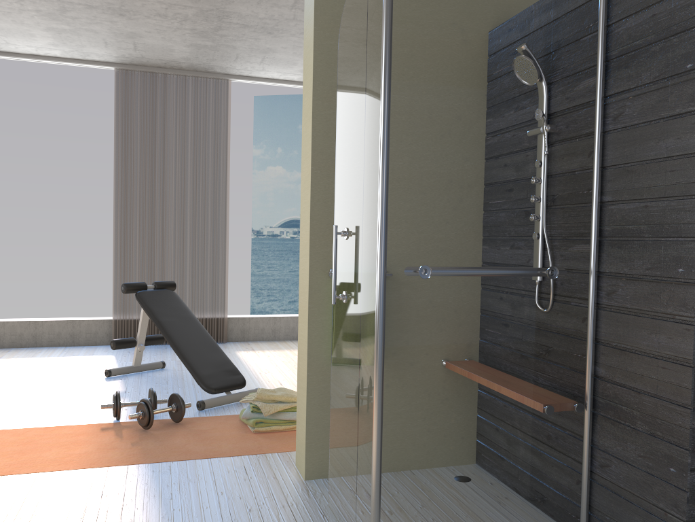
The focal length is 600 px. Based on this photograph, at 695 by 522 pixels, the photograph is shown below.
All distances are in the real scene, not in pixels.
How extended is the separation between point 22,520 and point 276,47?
4140 millimetres

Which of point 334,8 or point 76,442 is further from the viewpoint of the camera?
point 76,442

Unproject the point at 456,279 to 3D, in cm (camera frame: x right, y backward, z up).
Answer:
(36, -202, -6)

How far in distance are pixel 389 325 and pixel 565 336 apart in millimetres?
676

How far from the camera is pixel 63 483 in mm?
2677

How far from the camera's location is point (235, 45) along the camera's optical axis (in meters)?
5.20

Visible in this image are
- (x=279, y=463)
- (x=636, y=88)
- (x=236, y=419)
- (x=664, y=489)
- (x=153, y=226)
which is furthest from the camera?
(x=153, y=226)

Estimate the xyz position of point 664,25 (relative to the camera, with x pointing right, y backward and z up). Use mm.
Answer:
(1007, -1915, 748)

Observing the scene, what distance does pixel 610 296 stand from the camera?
213 cm

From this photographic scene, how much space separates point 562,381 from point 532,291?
35 cm

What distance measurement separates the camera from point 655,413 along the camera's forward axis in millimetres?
1930

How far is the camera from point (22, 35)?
5058mm

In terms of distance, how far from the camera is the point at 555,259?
6.98 feet

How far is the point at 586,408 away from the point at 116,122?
5.21 metres

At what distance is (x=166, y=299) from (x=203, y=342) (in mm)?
535

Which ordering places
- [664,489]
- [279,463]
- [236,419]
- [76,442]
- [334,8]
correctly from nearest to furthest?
[664,489]
[334,8]
[279,463]
[76,442]
[236,419]

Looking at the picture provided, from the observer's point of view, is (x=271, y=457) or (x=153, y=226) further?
(x=153, y=226)

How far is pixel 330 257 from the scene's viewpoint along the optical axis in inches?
109

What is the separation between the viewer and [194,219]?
6145mm

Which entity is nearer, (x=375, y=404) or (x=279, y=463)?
(x=375, y=404)

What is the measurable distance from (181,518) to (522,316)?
1530mm

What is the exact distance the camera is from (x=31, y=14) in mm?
4579

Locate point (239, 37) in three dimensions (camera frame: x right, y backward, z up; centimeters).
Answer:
(-90, -499, 185)
